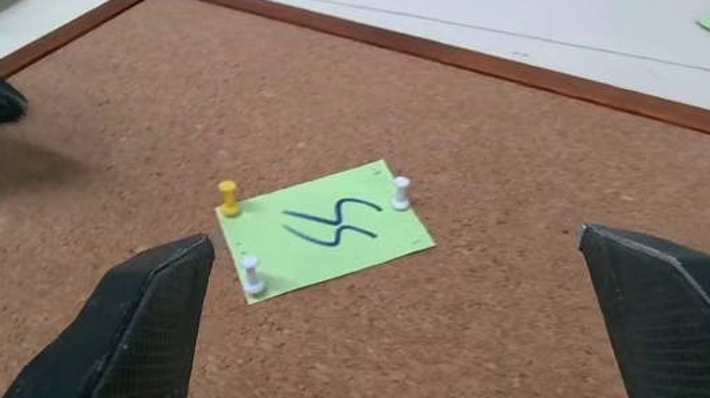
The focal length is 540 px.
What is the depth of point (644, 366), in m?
0.082
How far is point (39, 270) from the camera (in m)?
0.201
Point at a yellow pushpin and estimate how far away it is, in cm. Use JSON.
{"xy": [232, 209], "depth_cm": 21.8}
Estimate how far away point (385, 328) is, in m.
0.182
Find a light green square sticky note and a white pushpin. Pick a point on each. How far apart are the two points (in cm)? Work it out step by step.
Light green square sticky note: at (331, 226), depth ≈ 21.4 cm
White pushpin: at (255, 286), depth ≈ 18.9 cm
Difference in the image plane ≈ 3.3 cm
Depth difference = 21.4 - 18.9 = 2.5 cm
Total distance = √(difference in the image plane² + depth difference²) = √(3.3² + 2.5²) = 4.1 cm
